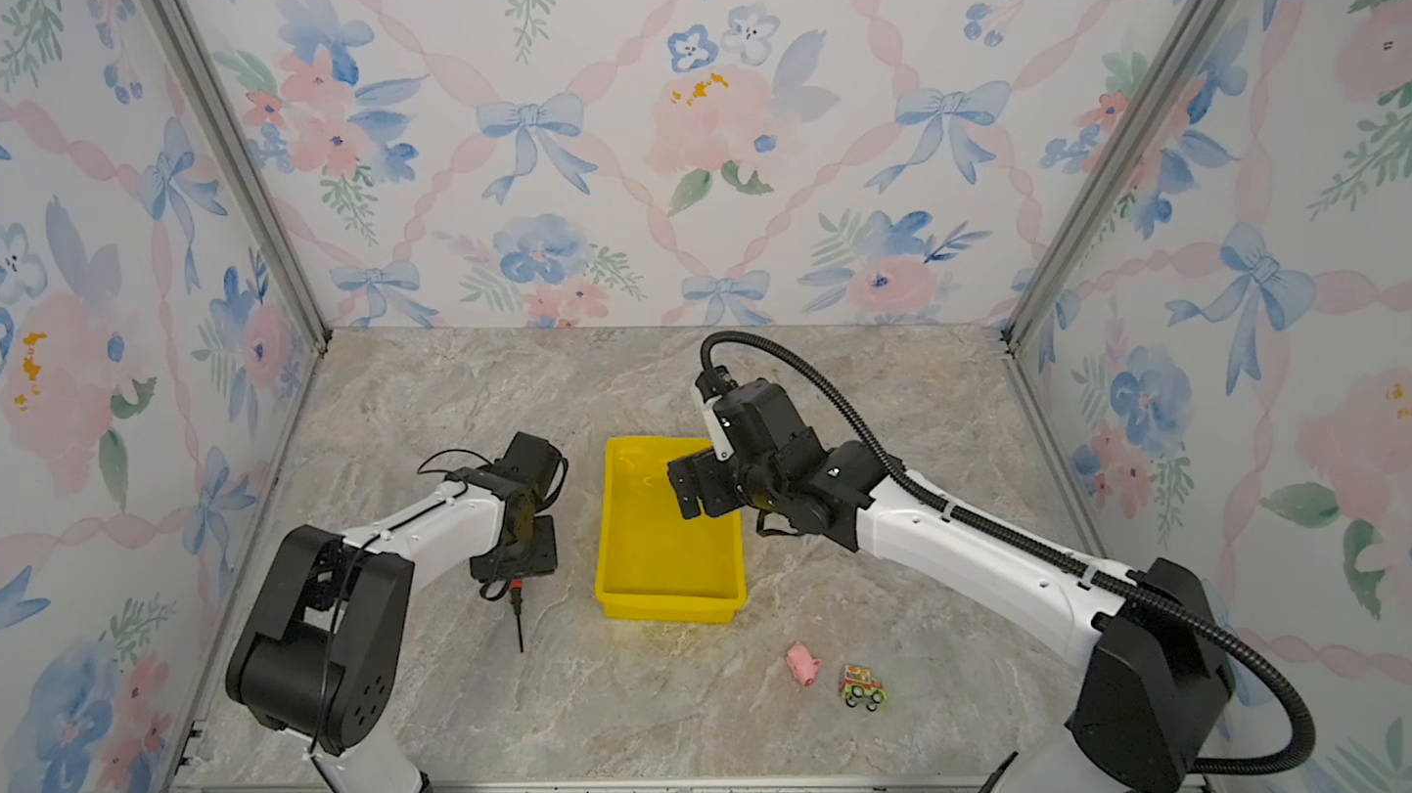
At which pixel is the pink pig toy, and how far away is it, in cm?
(799, 660), 86.0 cm
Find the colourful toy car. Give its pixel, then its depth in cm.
(856, 685), 84.0 cm
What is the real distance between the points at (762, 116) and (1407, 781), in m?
0.938
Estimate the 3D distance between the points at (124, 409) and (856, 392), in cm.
96.9
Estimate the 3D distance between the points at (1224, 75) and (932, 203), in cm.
34.3
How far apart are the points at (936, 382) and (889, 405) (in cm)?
10.1
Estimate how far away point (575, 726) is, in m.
0.838
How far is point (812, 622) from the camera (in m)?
0.916
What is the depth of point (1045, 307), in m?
1.164
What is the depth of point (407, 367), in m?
1.176
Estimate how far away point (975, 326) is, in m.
1.242
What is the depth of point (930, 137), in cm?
99.0
